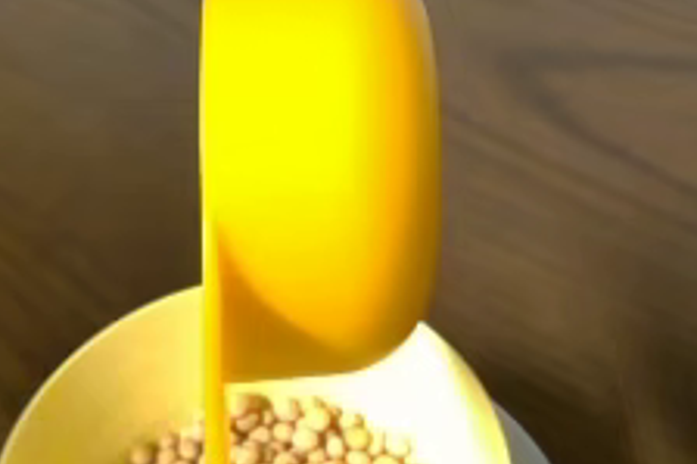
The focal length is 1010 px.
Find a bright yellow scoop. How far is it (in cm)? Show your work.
Location: (318, 35)
Edge pixels: (205, 218), (438, 215)
Apparent size = sqrt((438 - 205)^2 + (218 - 215)^2) = 233 px
Actual size: about 2.6 cm
Distance from the camera = focal length * actual size / apparent size = 1010 * 2.6 / 233 = 11.3 cm
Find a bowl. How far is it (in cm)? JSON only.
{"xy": [126, 393], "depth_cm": 26.9}
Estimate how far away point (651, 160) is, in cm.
36.6
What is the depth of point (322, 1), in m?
0.108
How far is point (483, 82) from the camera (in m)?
0.411
